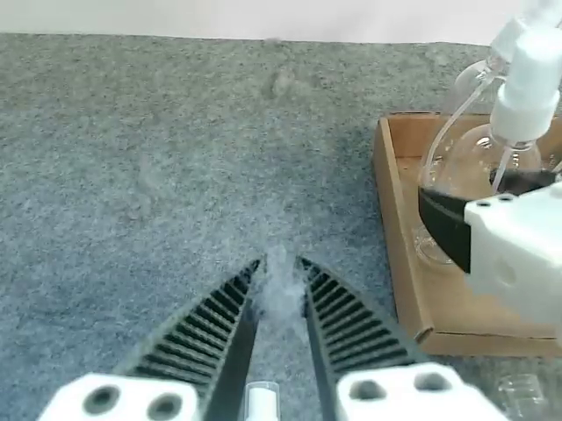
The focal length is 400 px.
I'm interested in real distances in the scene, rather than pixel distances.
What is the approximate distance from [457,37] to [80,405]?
0.43 metres

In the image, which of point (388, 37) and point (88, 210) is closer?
point (88, 210)

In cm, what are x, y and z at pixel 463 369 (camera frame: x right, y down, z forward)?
(10.1, 8.8, 22.0)

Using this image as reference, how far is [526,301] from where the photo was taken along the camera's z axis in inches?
5.74

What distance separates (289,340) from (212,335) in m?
0.14

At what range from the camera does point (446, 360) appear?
22.3 centimetres

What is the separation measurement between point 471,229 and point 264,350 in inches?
5.07

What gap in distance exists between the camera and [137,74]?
0.36m

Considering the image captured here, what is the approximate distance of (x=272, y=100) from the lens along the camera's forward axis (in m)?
0.34

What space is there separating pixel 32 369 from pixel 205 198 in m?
0.14

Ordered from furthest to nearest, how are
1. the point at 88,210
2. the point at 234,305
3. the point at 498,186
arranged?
the point at 88,210 > the point at 498,186 > the point at 234,305

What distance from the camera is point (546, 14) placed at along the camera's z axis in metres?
0.18

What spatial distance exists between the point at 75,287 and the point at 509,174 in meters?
0.25

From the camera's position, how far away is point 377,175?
0.28m

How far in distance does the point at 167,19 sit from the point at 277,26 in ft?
0.35

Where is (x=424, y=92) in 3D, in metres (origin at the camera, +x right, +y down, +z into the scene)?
(0.127, -0.104, 0.352)

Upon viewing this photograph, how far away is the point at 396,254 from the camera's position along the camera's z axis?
236 mm

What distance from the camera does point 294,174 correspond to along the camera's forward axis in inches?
11.76

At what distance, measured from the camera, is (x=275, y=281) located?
119mm

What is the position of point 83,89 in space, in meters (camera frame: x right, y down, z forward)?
(-0.173, -0.106, 0.350)

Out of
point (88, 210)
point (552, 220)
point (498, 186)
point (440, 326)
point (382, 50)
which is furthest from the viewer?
point (382, 50)

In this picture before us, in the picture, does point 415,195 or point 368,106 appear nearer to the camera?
point 415,195
